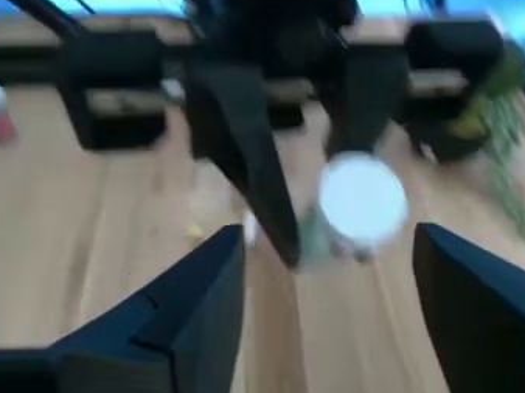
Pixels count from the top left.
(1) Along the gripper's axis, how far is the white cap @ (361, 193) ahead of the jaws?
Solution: 4.6 centimetres
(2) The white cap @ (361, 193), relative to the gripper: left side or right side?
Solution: Right
